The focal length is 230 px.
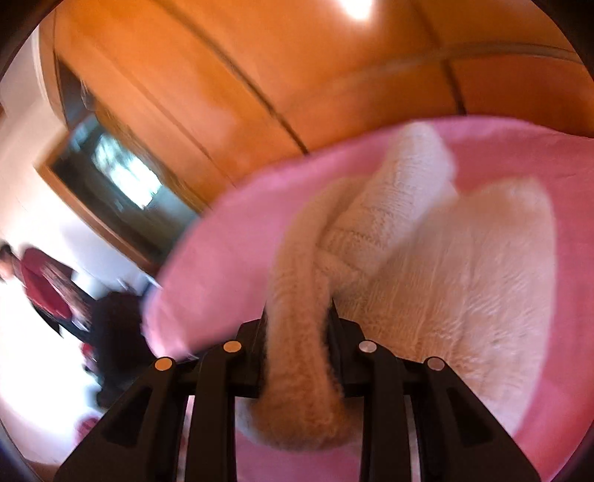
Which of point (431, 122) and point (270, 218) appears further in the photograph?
point (270, 218)

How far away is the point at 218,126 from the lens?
0.542 metres

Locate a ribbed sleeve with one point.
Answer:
(401, 185)

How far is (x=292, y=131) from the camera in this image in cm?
49.8

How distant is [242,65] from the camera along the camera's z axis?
1.180 ft

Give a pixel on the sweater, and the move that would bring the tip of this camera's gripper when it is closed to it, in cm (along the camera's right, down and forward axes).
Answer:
(446, 267), offset (14.3, -1.7, 5.6)

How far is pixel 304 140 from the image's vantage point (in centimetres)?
51.0

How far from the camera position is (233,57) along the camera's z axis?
0.344 m

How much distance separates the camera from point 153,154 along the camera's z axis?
0.725 meters

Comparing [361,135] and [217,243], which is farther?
[217,243]

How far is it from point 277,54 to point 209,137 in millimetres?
347

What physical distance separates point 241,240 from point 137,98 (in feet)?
1.938

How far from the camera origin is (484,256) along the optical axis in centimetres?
16.2

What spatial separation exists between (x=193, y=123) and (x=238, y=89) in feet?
0.675

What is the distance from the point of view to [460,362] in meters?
0.129

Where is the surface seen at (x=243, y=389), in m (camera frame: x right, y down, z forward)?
(-0.018, 0.048, 0.065)

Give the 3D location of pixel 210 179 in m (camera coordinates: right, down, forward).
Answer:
(-0.309, -0.246, 0.769)

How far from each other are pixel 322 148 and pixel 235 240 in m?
0.306

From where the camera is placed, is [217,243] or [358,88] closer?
[358,88]
